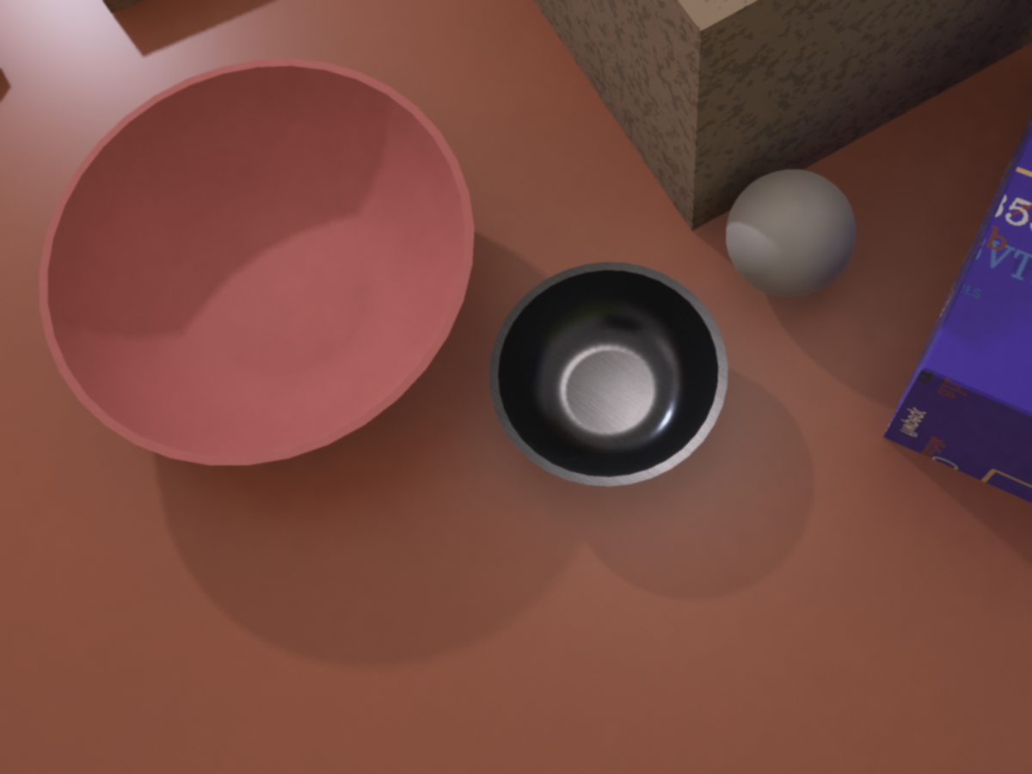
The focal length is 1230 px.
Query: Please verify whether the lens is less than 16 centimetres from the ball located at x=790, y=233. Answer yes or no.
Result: No
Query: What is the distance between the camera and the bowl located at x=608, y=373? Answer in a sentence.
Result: The bowl located at x=608, y=373 sits 42.3 centimetres from the camera.
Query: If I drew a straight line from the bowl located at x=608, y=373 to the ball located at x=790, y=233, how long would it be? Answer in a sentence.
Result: Between the bowl located at x=608, y=373 and the ball located at x=790, y=233, the distance is 7.8 centimetres.
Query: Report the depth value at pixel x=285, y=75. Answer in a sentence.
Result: Looking through the camera, pixel x=285, y=75 is about 43.7 centimetres away.
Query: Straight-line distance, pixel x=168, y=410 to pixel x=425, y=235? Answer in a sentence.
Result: A straight line from pixel x=168, y=410 to pixel x=425, y=235 would be 10.7 centimetres long.
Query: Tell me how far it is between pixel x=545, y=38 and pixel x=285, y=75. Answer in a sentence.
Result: Measured in 3D, the distance from pixel x=545, y=38 to pixel x=285, y=75 is 10.4 centimetres.
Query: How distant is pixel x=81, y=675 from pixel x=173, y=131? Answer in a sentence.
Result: Between pixel x=173, y=131 and pixel x=81, y=675, the distance is 19.3 centimetres.
